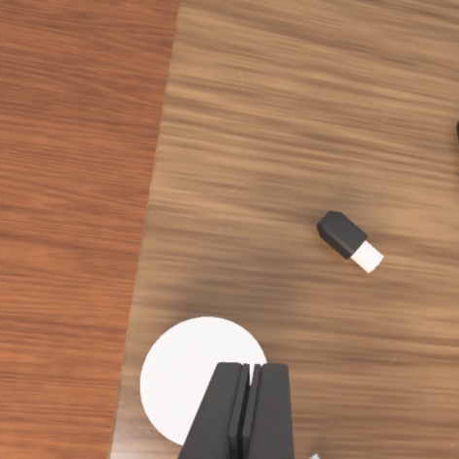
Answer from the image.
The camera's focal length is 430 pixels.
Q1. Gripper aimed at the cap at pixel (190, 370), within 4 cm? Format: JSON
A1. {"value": false}

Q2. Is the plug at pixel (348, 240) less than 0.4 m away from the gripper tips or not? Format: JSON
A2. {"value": true}

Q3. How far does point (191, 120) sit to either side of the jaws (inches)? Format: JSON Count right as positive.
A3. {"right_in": -2.4}

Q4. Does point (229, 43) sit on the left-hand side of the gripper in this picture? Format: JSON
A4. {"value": true}

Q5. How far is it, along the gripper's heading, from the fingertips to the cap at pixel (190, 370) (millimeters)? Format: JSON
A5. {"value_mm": 90}

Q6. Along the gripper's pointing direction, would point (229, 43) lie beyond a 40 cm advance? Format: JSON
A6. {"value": false}

